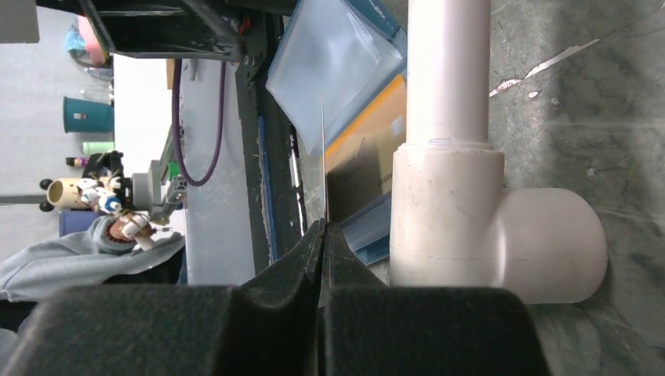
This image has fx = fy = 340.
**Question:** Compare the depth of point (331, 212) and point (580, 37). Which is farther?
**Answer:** Probably point (331, 212).

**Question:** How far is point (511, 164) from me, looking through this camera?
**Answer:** The depth is 13.9 centimeters.

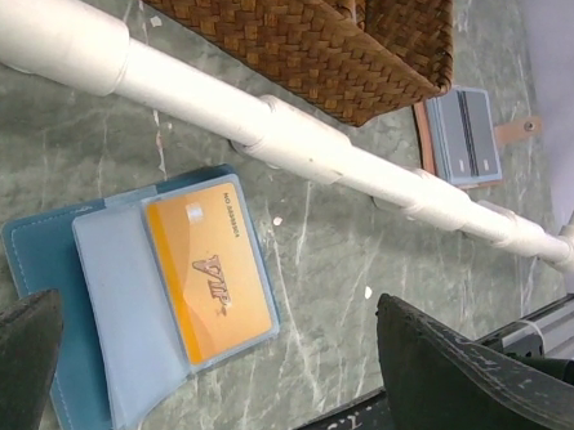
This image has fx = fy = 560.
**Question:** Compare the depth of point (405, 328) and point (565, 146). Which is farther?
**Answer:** Probably point (565, 146).

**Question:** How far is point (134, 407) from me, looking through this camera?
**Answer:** The depth is 23.6 centimeters.

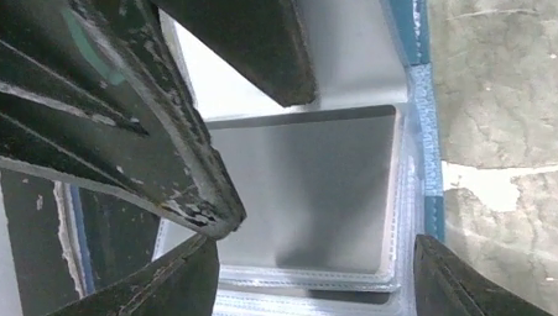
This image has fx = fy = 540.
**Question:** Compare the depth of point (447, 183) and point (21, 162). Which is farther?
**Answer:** Probably point (447, 183).

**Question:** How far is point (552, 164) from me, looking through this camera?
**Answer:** The depth is 15.4 centimeters.

